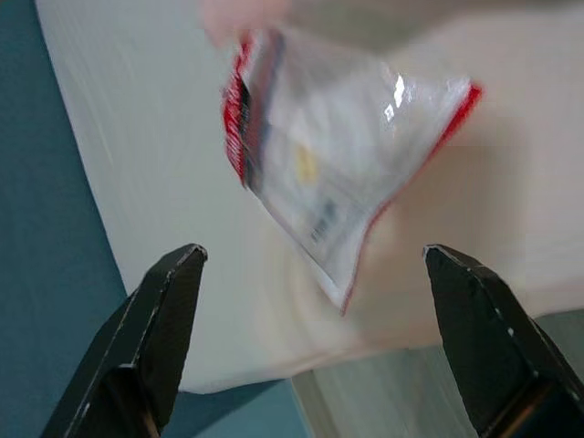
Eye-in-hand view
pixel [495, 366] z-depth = 0.075m.
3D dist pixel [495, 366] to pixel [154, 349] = 0.068m.
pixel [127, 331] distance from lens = 0.071m.
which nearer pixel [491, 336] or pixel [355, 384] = Pixel [491, 336].
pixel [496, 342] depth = 0.075m.
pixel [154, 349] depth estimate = 0.073m.
